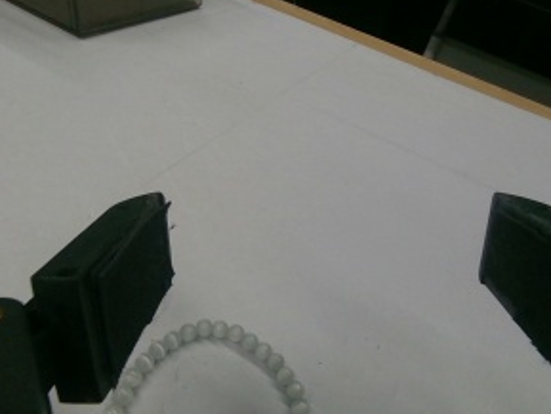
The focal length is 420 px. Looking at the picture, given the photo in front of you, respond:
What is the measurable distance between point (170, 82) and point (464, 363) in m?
0.232

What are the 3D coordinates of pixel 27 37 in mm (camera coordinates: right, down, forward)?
(-166, -114, 282)

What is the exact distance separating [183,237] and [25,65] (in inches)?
6.59

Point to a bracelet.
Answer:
(214, 371)

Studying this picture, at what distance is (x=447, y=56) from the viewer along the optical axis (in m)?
1.492

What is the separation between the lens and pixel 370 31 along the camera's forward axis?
1.637 m

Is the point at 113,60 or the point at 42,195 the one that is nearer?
the point at 42,195

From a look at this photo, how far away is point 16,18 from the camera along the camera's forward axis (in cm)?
30.0

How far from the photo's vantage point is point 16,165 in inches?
7.65

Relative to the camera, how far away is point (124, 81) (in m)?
0.265

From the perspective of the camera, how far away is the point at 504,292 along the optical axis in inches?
3.57

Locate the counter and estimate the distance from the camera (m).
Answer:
(319, 166), 0.238 m

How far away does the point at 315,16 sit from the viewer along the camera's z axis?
0.489 meters

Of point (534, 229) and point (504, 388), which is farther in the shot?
point (504, 388)

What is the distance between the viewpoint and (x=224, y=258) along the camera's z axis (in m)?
0.177

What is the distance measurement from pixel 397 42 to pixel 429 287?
1.580m

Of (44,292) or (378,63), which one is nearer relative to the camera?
(44,292)

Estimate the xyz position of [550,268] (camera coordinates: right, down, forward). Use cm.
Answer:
(5.3, 1.2, 7.7)

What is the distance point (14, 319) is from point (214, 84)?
242 millimetres
